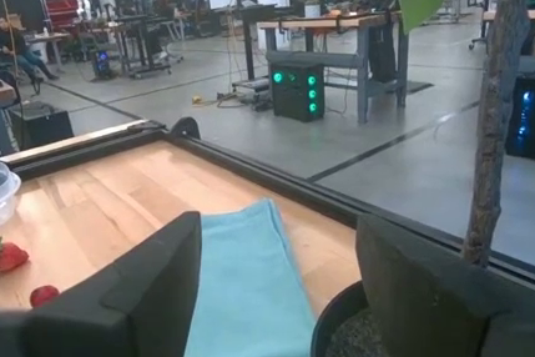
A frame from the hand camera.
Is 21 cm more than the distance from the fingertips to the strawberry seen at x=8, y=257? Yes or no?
No.

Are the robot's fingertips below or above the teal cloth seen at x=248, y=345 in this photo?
Above.

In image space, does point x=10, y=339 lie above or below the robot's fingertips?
Below.

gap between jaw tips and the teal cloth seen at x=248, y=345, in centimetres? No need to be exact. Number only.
22

